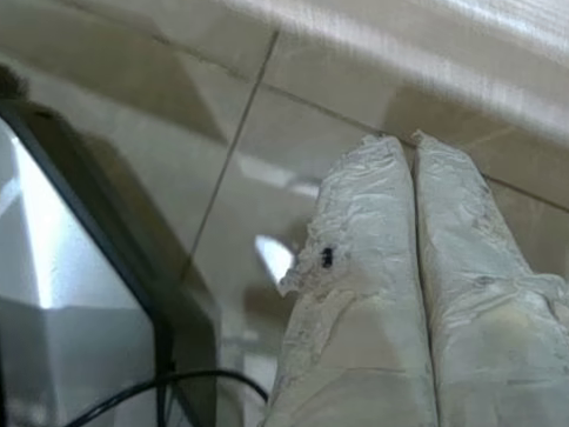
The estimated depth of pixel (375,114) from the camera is 62.0 centimetres.
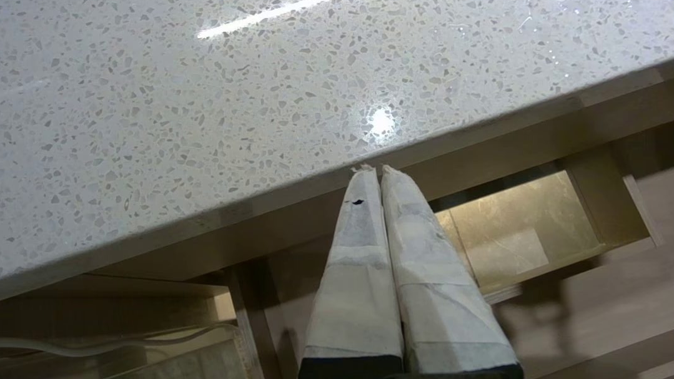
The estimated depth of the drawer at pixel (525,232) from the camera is 78.8 centimetres.
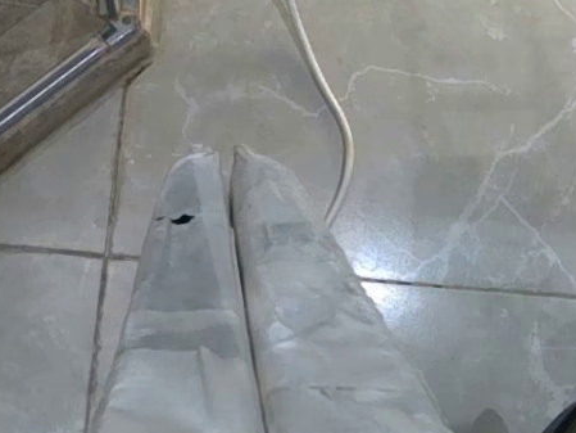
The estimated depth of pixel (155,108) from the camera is 66.2 centimetres.
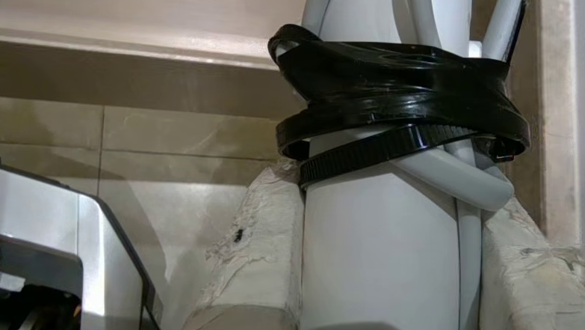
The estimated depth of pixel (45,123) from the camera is 99.2 centimetres.
